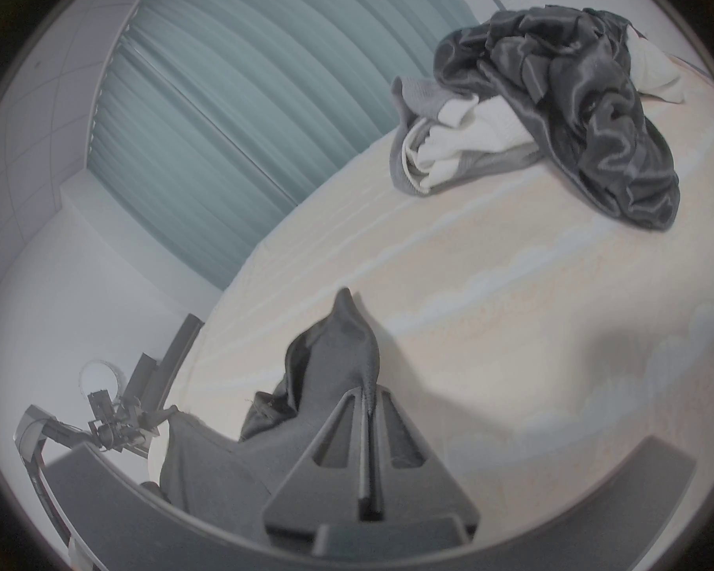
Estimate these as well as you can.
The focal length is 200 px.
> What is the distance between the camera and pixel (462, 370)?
3.3 inches.
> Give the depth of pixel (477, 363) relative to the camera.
3.2 inches.
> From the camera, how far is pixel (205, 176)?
49.8 inches.
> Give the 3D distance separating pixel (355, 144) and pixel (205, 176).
47.0 inches.
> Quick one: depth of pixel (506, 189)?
5.0 inches.
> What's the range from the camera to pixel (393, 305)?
5.5 inches.
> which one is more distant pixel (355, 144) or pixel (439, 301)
Pixel (355, 144).
